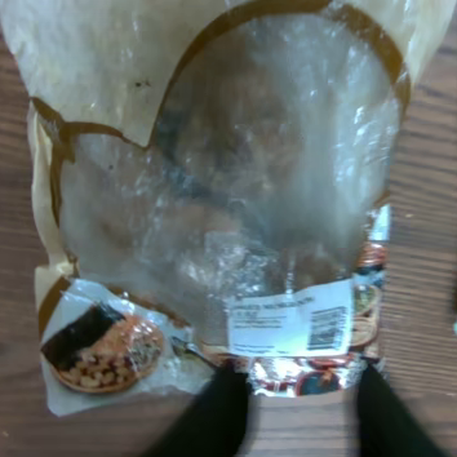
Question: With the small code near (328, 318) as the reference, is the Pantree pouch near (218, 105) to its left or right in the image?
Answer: Left

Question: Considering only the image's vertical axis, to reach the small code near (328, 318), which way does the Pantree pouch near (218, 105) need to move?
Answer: Down

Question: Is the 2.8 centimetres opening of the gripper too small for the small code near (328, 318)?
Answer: No

